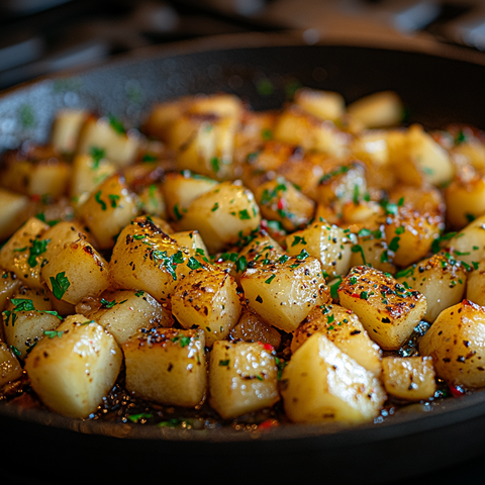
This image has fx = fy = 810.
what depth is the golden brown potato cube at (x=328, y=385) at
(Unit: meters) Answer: Roughly 0.221 m from the viewpoint.
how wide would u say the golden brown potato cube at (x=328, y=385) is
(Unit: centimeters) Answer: Around 2.9 cm across.
